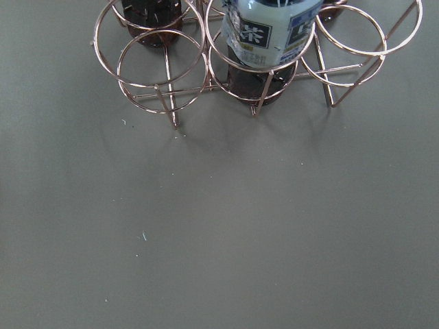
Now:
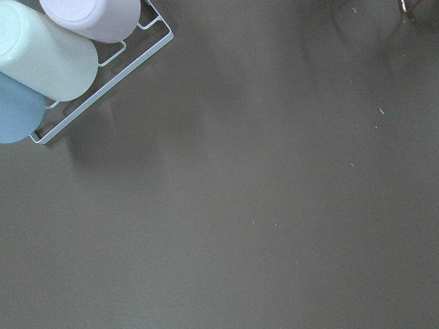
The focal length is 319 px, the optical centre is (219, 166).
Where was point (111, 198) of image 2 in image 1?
out of view
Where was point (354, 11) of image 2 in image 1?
[125, 124]
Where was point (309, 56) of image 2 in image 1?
[72, 170]
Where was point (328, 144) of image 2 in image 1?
[83, 273]
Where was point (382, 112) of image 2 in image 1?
[145, 239]
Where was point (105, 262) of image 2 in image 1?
out of view
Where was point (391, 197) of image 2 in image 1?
out of view
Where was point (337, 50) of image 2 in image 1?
[103, 165]
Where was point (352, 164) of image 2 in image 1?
[107, 299]
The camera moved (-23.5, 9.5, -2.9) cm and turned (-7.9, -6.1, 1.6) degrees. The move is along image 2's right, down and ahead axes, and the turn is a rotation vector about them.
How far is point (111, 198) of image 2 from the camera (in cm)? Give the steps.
Same point in image 1: out of view, so can't triangulate
Estimated depth ≈ 41.8 cm
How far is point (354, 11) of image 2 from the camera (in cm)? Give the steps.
Same point in image 1: (125, 124)
Lens distortion: small
Without the rotation = (125, 124) rotated by (7.9, 6.1, -1.6) degrees = (157, 82)
Shift in x = 157 − 354 = -197 px
Pixels from centre = 157 − 219 = -62 px
Depth = (focal length × move right − pixels from centre × move ahead) ÷ shift = (319 × (-23.5) − (-62) × (-2.9)) ÷ (-197) = (-7496.5 − 179.8) ÷ (-197) = -7676.3 ÷ (-197) = 39.0 cm
